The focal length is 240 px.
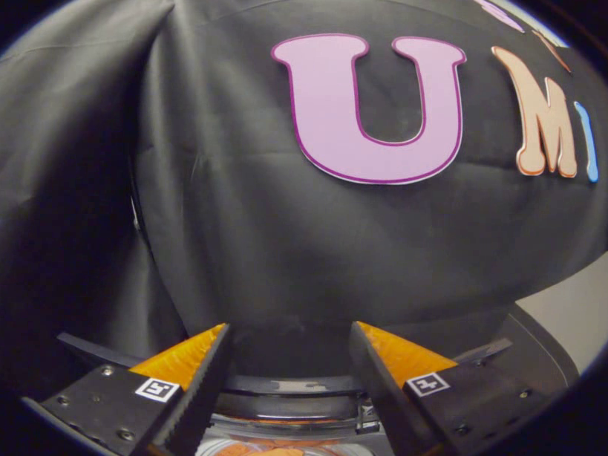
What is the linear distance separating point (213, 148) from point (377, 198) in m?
0.258

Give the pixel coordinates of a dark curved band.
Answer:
(289, 384)

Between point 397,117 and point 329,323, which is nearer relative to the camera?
point 397,117

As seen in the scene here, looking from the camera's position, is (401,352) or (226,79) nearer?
(401,352)

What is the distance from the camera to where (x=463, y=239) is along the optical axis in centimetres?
33.7

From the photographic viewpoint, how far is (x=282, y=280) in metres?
0.396

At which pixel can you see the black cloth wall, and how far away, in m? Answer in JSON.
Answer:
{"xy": [260, 235], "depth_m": 0.373}

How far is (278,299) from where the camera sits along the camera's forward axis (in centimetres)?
40.4

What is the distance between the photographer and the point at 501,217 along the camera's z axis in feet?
1.020

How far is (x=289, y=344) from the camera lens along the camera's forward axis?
0.411 meters

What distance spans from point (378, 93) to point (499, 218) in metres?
0.302

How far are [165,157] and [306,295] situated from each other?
0.348m

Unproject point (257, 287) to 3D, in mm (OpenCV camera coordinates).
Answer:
(-80, 117, 400)

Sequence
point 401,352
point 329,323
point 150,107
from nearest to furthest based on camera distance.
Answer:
point 401,352 → point 150,107 → point 329,323

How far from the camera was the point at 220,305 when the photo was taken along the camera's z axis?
403mm

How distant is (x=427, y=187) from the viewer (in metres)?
0.321

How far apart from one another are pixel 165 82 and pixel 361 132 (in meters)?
0.322

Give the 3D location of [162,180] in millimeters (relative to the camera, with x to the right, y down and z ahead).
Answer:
(-220, -87, 330)

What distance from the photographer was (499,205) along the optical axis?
305mm
